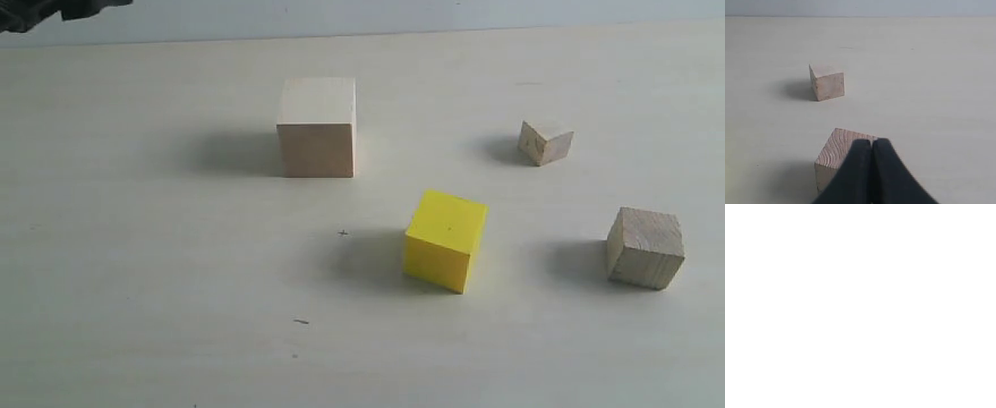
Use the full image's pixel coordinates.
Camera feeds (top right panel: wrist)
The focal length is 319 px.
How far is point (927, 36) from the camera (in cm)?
60.1
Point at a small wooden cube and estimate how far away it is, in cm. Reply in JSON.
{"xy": [827, 83], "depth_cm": 42.5}
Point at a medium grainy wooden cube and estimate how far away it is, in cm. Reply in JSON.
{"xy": [834, 160], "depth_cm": 28.4}
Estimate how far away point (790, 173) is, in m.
0.335
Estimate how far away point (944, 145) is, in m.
0.368
